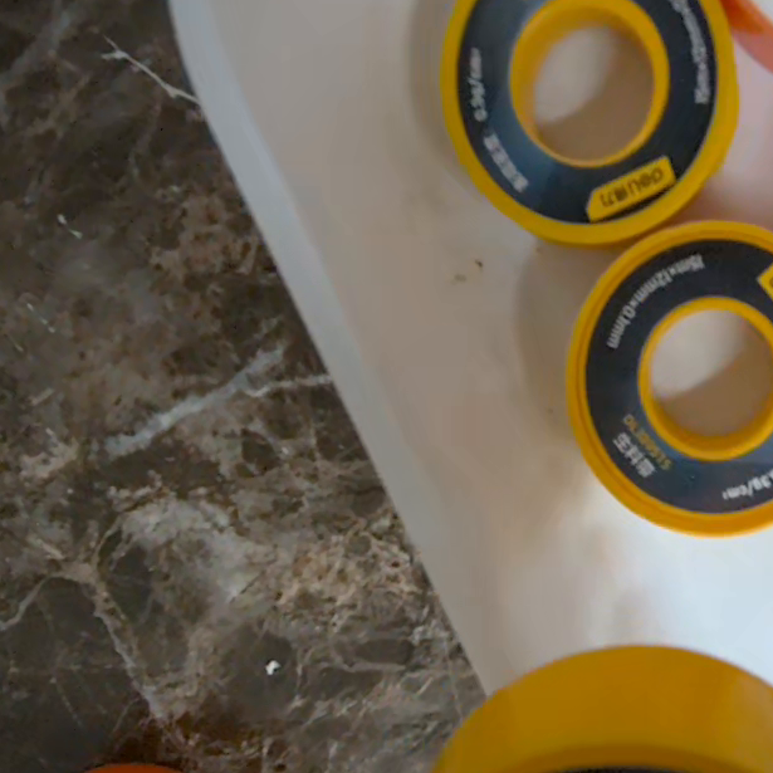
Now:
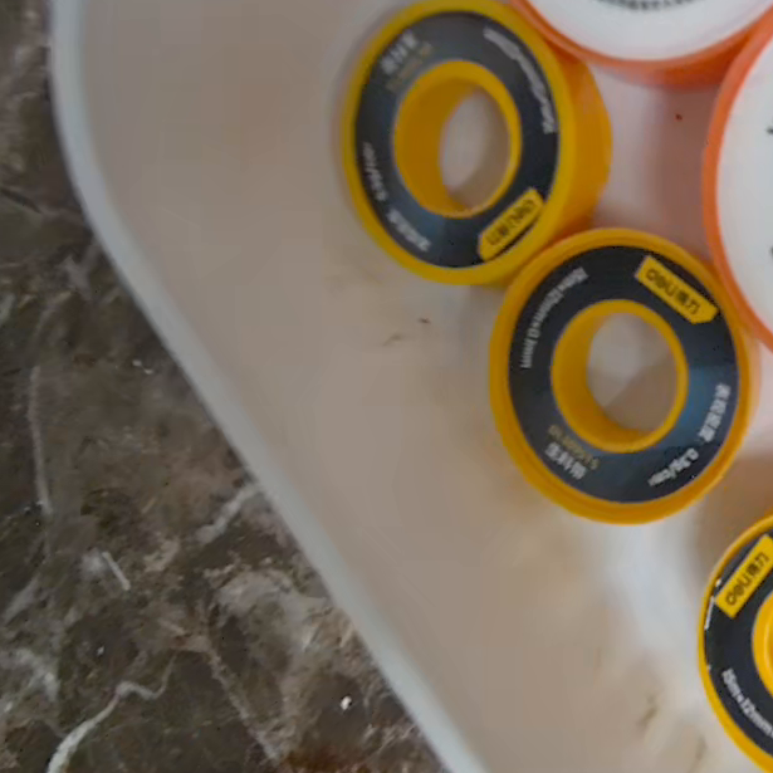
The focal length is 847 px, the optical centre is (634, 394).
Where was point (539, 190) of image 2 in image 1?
[674, 162]
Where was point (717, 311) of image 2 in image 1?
out of view
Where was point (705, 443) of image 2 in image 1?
out of view
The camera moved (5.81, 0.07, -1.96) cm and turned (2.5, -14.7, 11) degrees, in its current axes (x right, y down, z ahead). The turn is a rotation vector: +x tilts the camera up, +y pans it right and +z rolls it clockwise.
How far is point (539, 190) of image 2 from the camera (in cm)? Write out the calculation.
In image 1: (674, 162)
Lens distortion: small, but non-square pixels can throw off triangulation
Depth ≈ 17.1 cm
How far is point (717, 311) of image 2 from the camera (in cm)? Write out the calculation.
In image 1: out of view, so can't triangulate
Depth ≈ 16.4 cm
